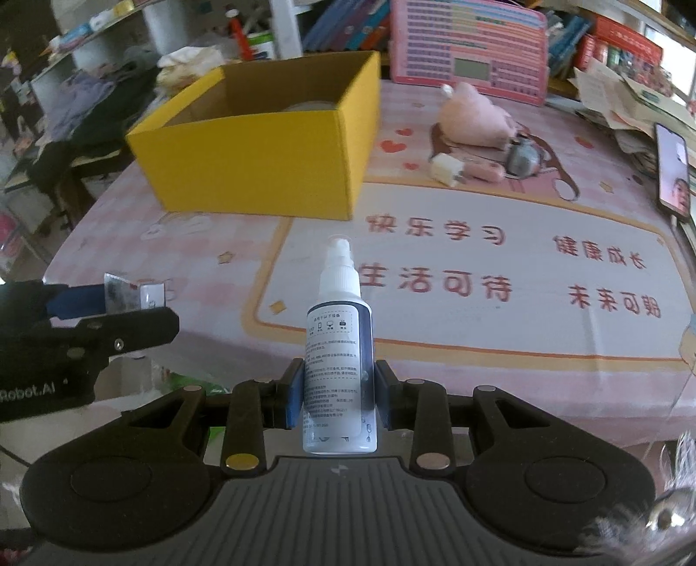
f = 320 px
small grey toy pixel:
<524, 156>
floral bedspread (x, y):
No floral bedspread visible.
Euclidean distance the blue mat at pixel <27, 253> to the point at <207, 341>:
Not in frame.
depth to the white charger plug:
323 mm.
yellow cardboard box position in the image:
<261, 161>
